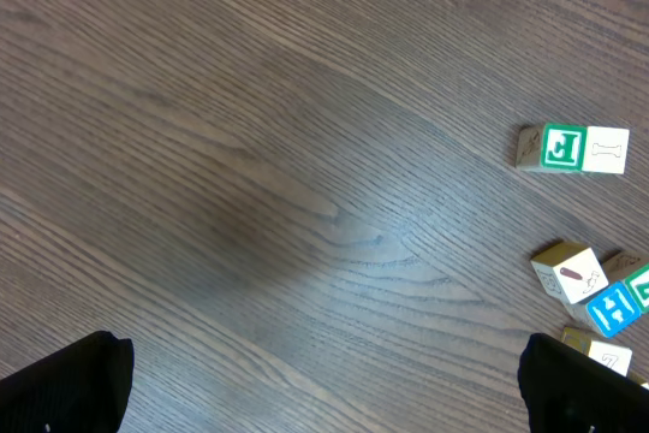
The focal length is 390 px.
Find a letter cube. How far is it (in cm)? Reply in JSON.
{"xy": [567, 268], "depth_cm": 27.0}
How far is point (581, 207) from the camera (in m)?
0.300
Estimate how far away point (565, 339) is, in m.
0.300
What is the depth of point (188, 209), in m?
0.294
